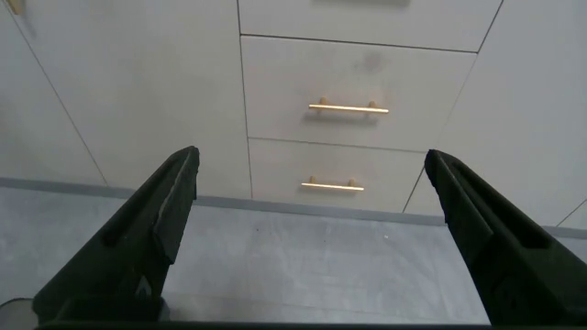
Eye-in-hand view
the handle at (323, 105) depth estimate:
23.3 inches
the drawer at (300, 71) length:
16.0 inches
